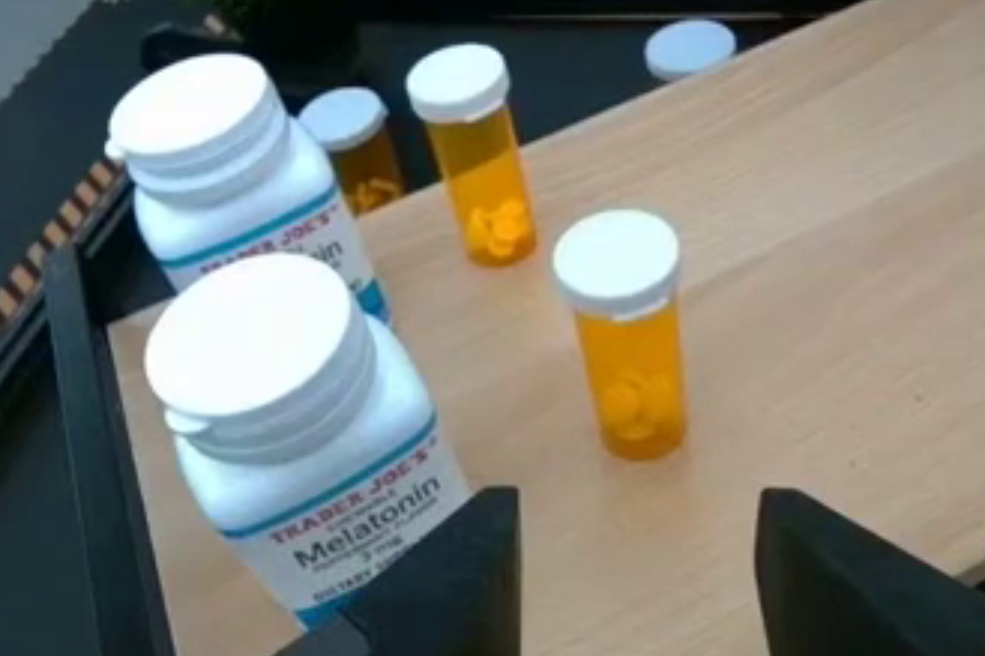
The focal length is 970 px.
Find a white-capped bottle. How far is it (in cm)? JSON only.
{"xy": [300, 411], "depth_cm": 16.7}
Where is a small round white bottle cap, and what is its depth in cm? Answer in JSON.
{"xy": [459, 76], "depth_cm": 25.5}
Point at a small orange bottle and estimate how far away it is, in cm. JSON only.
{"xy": [618, 253], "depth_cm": 20.3}
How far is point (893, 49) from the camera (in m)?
0.332
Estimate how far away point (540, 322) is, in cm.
27.8
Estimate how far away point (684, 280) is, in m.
0.279
